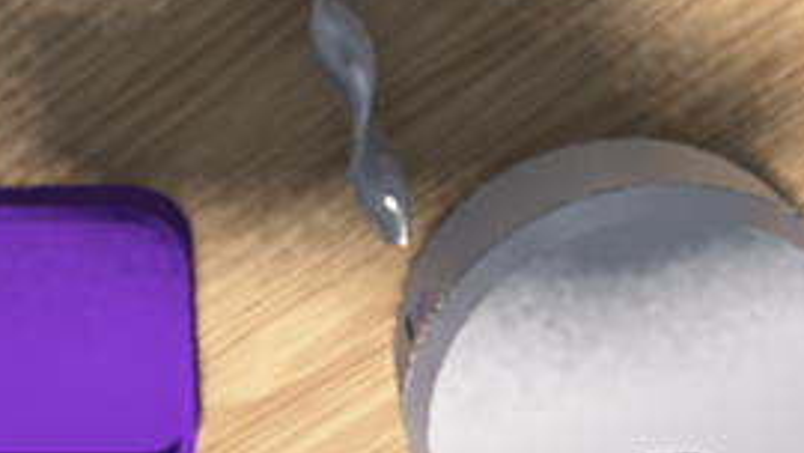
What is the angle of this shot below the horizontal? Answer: 68 degrees
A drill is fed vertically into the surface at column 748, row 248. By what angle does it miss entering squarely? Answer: 0 degrees
